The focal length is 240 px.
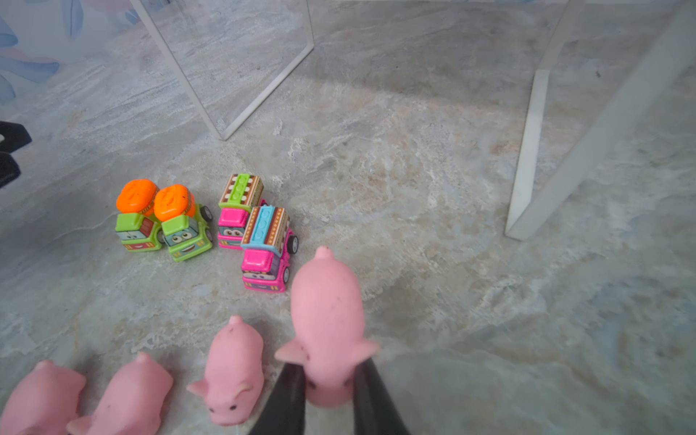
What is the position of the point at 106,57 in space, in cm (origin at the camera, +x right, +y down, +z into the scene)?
(-42.1, -28.5, 46.2)

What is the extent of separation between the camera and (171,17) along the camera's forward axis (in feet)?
1.731

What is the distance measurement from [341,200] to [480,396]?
0.478 feet

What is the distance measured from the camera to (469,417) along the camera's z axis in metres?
0.124

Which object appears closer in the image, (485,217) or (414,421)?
(414,421)

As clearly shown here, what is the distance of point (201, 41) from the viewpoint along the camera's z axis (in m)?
0.434

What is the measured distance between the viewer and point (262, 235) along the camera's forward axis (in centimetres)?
15.8

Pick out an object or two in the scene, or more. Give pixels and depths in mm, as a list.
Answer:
- pink pig [325,313]: 84 mm

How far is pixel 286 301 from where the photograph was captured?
16.8 centimetres

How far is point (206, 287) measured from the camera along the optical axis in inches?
7.16

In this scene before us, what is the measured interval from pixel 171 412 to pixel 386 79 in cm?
34.1

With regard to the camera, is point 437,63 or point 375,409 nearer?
point 375,409

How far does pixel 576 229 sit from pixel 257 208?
0.721 feet

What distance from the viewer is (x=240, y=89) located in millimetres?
327

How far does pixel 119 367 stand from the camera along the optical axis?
0.161 metres

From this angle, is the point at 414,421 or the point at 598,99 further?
the point at 598,99

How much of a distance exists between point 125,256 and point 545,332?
30.6cm

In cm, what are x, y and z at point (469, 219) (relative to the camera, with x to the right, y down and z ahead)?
(10.5, 0.2, 18.1)
